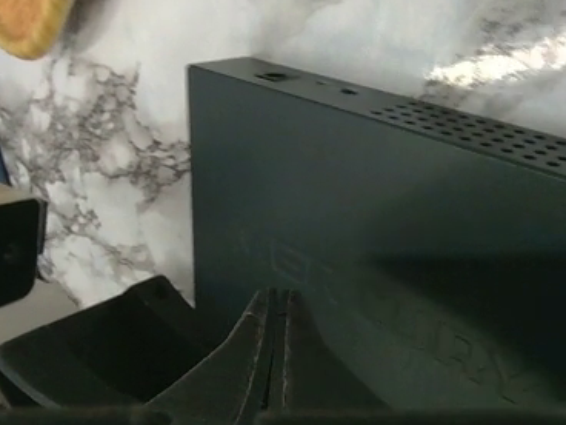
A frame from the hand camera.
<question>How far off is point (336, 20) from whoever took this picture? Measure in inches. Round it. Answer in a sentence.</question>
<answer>The distance between the lens and point (336, 20) is 7 inches.</answer>
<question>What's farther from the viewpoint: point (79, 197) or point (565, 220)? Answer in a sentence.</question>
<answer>In terms of distance to the camera, between point (79, 197) and point (565, 220) the larger belongs to point (79, 197).</answer>
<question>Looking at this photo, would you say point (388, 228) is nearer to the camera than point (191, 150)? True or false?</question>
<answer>true</answer>
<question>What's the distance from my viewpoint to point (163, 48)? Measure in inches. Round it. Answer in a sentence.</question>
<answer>Point (163, 48) lies at roughly 10 inches from the camera.</answer>
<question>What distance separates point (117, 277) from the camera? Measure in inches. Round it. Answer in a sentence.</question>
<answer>The range from the camera to point (117, 277) is 13 inches.</answer>
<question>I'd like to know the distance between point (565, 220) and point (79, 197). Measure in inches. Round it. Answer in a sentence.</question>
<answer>Between point (565, 220) and point (79, 197), the distance is 11 inches.</answer>
